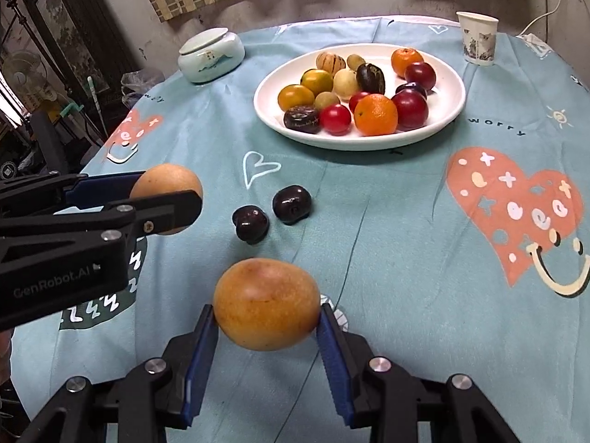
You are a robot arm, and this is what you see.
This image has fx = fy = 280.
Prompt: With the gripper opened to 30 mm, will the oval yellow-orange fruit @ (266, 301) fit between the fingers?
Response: No

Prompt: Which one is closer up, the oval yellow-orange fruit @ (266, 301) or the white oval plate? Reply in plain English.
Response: Of the oval yellow-orange fruit @ (266, 301) and the white oval plate, nearest the camera position is the oval yellow-orange fruit.

